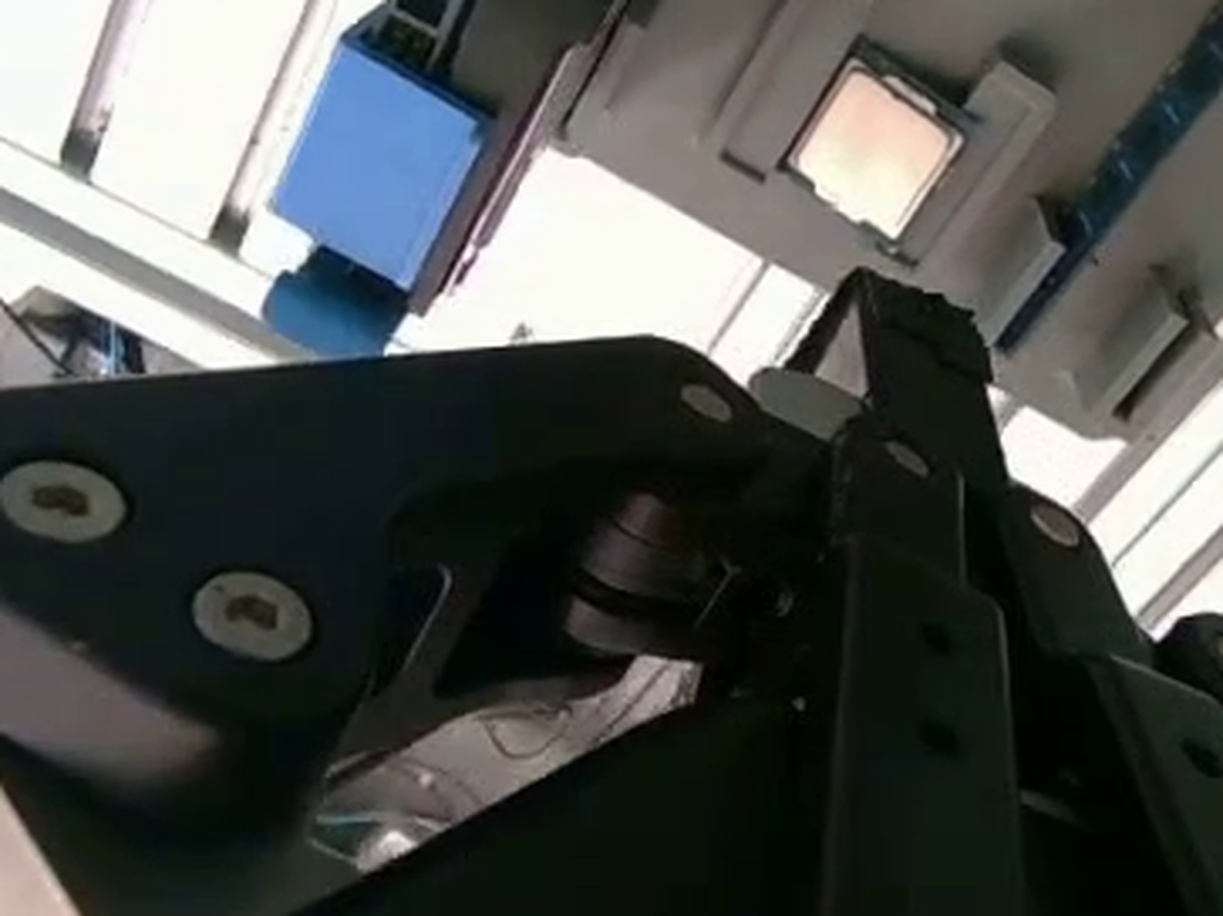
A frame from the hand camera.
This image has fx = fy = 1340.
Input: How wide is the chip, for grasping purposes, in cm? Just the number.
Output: 3.1
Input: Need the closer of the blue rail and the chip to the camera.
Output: blue rail
